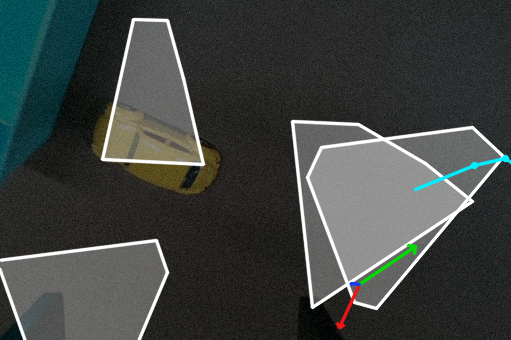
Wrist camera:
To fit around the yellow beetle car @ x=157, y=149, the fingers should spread 4.9 cm.
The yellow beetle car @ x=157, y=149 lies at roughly 30.5 cm from the camera.
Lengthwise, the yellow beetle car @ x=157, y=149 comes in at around 10.7 cm.
